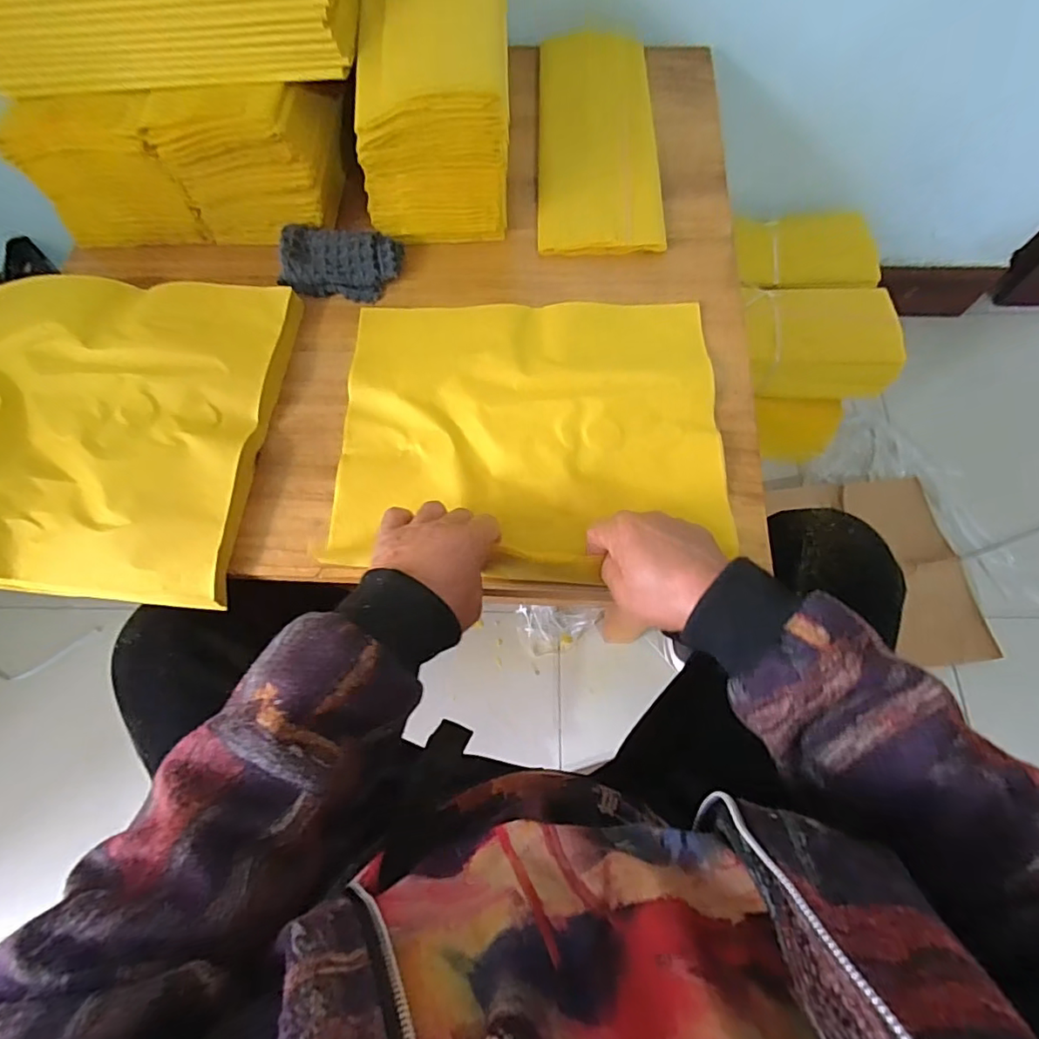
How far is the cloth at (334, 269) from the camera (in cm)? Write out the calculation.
Edges: (278, 254), (402, 268)
Physical span ≈ 12.0 cm
Apparent span = √((402 - 278)² + (268 - 254)²) = 125 px
Focal length ≈ 550 px
Distance = focal length × physical span / apparent span = 550 × 12.0 / 125 = 52.8 cm
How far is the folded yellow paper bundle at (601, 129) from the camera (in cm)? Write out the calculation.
Edges: (600, 32), (598, 254)
Physical span ≈ 23.6 cm
Apparent span = √((600 - 598)² + (254 - 32)²) = 222 px
Distance = focal length × physical span / apparent span = 550 × 23.6 / 222 = 58.5 cm
